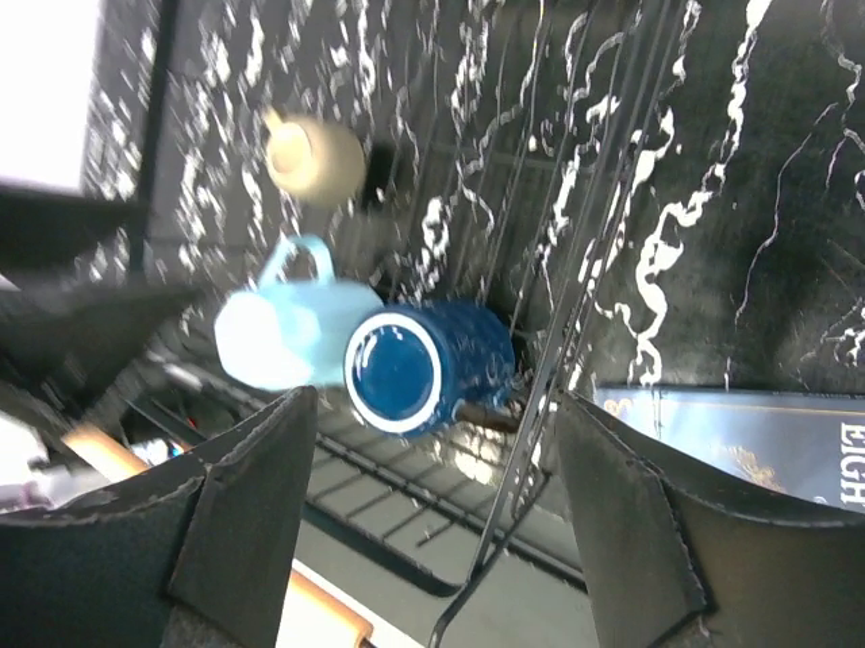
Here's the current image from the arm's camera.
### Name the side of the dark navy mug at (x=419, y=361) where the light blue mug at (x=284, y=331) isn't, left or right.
right

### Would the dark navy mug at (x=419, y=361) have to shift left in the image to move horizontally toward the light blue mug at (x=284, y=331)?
yes

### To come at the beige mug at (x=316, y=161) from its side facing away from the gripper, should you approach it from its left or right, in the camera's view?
left

